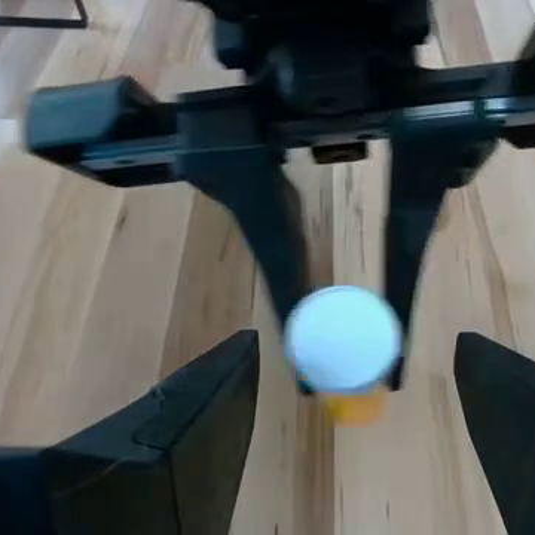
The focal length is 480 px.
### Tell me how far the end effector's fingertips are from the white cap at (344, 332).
8 mm

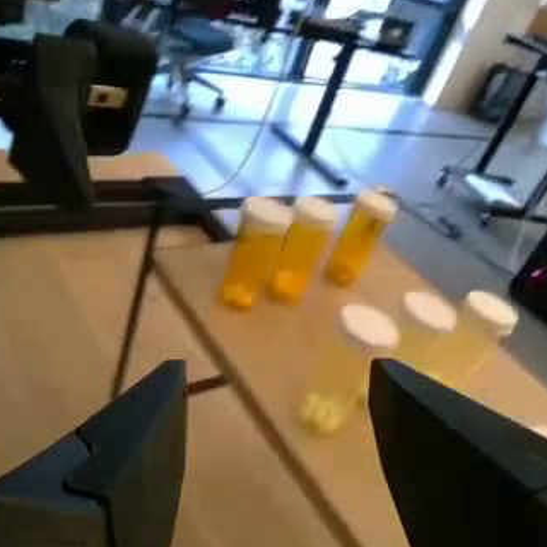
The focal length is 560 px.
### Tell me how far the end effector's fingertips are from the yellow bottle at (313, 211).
207 mm

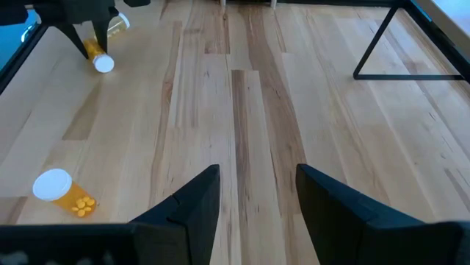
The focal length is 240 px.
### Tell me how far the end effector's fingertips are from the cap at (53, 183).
187 mm

